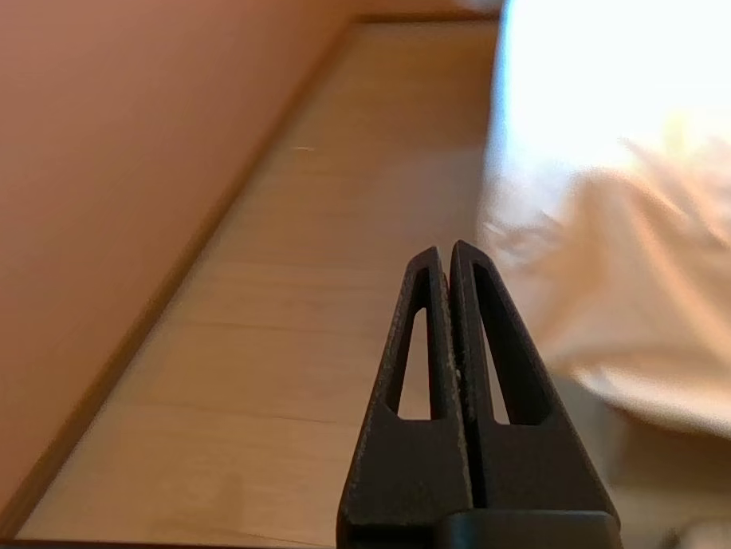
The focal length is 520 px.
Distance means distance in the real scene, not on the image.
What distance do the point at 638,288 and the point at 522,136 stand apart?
0.163 m

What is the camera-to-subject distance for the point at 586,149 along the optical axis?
15.60 inches

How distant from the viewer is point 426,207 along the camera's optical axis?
1.237 metres

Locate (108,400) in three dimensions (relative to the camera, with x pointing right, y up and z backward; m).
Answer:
(-0.452, -0.224, -0.943)

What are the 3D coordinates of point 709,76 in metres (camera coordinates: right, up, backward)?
(0.287, 0.166, -0.415)

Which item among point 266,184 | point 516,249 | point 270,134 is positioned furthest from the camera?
point 270,134

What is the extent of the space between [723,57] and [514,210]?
23.0 centimetres

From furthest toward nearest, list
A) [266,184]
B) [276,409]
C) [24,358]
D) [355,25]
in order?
[355,25] > [266,184] > [276,409] > [24,358]

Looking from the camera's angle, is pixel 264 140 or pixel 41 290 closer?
pixel 41 290

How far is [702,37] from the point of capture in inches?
18.63

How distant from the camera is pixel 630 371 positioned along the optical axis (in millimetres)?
473

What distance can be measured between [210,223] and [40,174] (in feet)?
1.548

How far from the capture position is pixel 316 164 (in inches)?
55.26

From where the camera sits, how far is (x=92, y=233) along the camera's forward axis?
0.894m

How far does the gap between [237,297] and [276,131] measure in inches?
26.18

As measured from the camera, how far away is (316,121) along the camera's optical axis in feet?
5.157

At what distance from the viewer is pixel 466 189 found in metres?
1.270

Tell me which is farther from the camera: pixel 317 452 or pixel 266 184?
pixel 266 184

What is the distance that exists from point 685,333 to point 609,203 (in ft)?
0.466

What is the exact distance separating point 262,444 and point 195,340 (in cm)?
27.4

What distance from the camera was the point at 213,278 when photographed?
3.737ft

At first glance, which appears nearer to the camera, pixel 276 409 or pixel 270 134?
pixel 276 409

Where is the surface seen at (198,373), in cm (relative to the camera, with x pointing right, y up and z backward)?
(-29.9, -17.9, -96.0)
